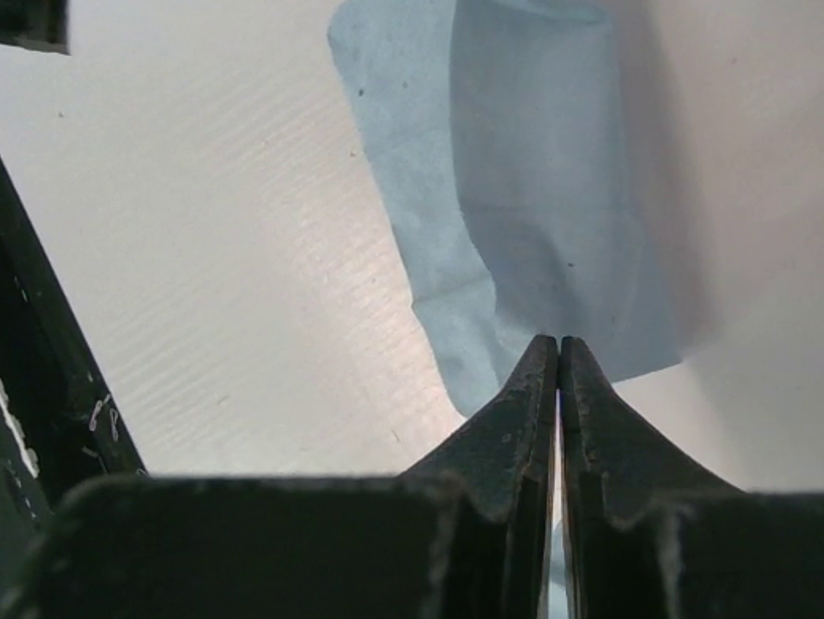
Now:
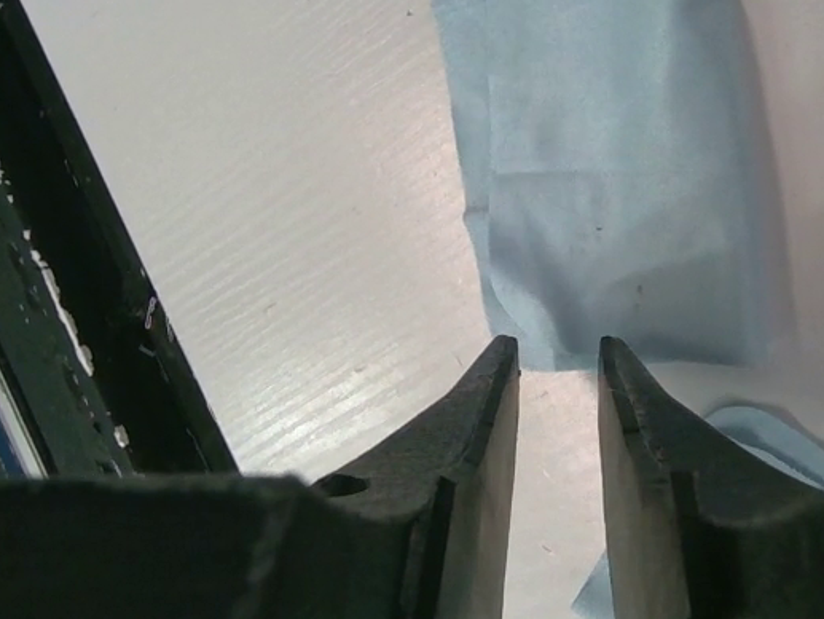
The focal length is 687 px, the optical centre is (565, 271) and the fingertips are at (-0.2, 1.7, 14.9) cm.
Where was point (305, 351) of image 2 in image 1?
[255, 437]
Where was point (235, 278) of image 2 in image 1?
[190, 375]
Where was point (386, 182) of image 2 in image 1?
[332, 287]
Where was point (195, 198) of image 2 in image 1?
[154, 306]
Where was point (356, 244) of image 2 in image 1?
[305, 340]
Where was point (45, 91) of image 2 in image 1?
[0, 216]
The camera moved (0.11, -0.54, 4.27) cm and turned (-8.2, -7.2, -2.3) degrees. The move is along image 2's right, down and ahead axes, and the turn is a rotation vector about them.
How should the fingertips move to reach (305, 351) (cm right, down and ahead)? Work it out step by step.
Match in image 1: (255, 437)
Lens distortion: small
With the camera's turn undone = (255, 437) rotated by (8.2, 7.2, 2.3) degrees = (355, 320)
Shift in x = 355 − 305 = 50 px
Pixels from centre = 355 − 565 = -210 px
Depth = (focal length × move right − pixels from centre × move ahead) / shift = (687 × 0.11 − (-210) × 4.27) / 50 = (75.57 − (-896.7)) / 50 = 972.27 / 50 = 19.4 cm
Right of the camera = (x − centre x) × depth / focal length = (305 − 565) × 19.4 / 687 = -7.3 cm
Down from the camera = (y − centre y) × depth / focal length = (351 − 271) × 19.4 / 687 = 2.3 cm
Offset = (right, down, depth) − fingertips = (-7.3, 2.3, 19.4) − (-0.2, 1.7, 14.9) = (-7.1, 0.6, 4.5) cm
Between the fingers? no
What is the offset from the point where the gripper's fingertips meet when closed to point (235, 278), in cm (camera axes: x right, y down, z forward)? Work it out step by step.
Match in image 1: (190, 375)
Lens distortion: small
With the camera's turn undone = (190, 375) rotated by (8.2, 7.2, 2.3) degrees = (297, 260)
Shift in x = 297 − 235 = 62 px
Pixels from centre = 297 − 565 = -268 px
Depth = (focal length × move right − pixels from centre × move ahead) / shift = (687 × 0.11 − (-268) × 4.27) / 62 = (75.57 − (-1144.36)) / 62 = 1219.93 / 62 = 19.7 cm
Right of the camera = (x − centre x) × depth / focal length = (235 − 565) × 19.7 / 687 = -9.5 cm
Down from the camera = (y − centre y) × depth / focal length = (278 − 271) × 19.7 / 687 = 0.2 cm
Offset = (right, down, depth) − fingertips = (-9.5, 0.2, 19.7) − (-0.2, 1.7, 14.9) = (-9.3, -1.5, 4.8) cm
Between the fingers? no
